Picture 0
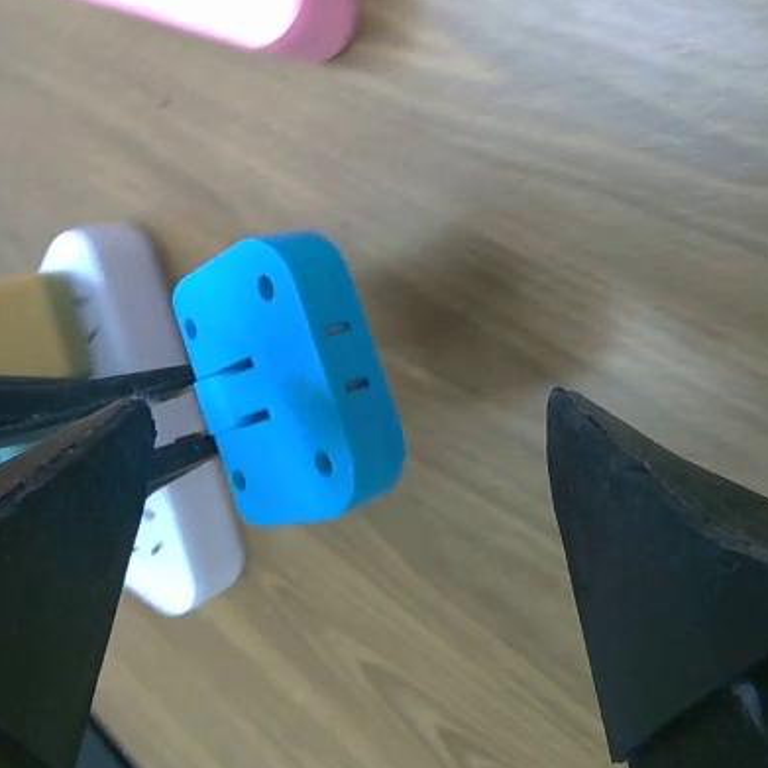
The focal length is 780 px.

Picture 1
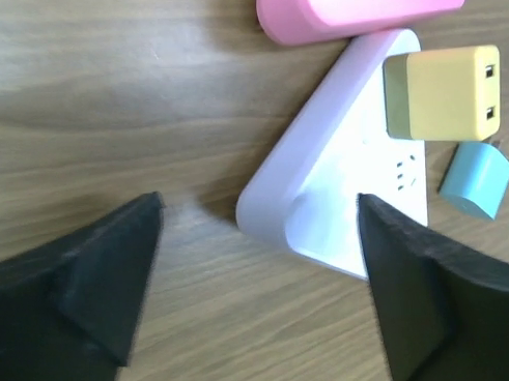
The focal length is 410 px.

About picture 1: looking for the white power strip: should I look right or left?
right
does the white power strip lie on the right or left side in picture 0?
left
